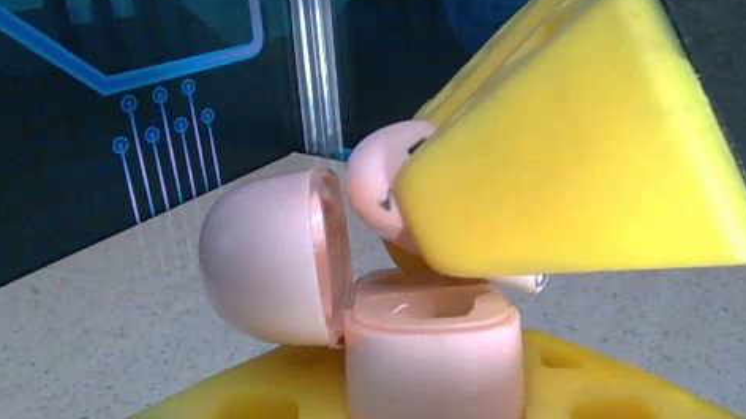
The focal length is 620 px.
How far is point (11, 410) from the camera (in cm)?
38.8
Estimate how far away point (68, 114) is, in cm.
57.2
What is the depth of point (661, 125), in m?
0.064
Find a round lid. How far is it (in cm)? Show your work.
Pixel: (274, 242)
Edges: (275, 177), (275, 342)
Size in the image = 342 - 177 = 165 px
Actual size ≈ 1.8 cm
Distance from the camera = focal length · actual size / size in the image = 620 · 1.8 / 165 = 6.8 cm
